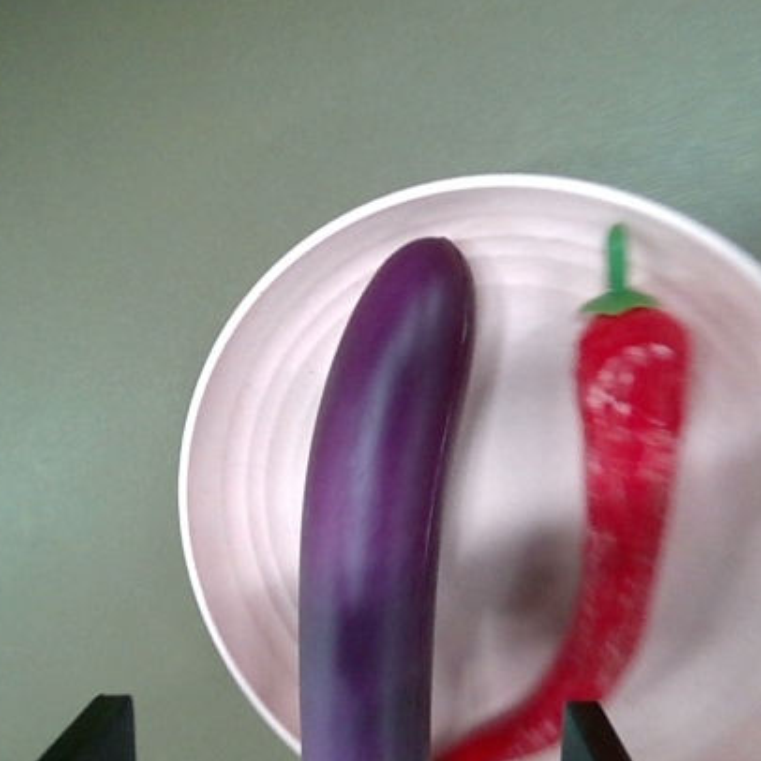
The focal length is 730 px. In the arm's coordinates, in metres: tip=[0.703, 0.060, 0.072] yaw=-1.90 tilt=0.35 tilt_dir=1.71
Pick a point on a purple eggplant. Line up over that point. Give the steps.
Purple eggplant: pixel (383, 488)
Going straight down, the gripper lands at: (391, 650)
Error right in the picture ≈ -0.004 m
Error up in the picture ≈ 0.042 m
Picture right, in the arm's axes = (cos(yaw), sin(yaw)) = (cos(-1.90), sin(-1.90)) = (-0.323, -0.946)
Picture up, in the arm's axes = (-sin(yaw), cos(yaw)) = (0.946, -0.323)
Move = error right * picture right + error up * picture up = -0.004 * (-0.323, -0.946) + 0.042 * (0.946, -0.323) = (0.041, -0.010) m
Goal = tip + move = (0.703, 0.060) + (0.041, -0.010) = (0.744, 0.050) m
Distance to move = sqrt(0.041^2 + (-0.010)^2) = 0.042 m
Lined up before the move (within 0.02 m)? 0.042 >= 0.02, so no
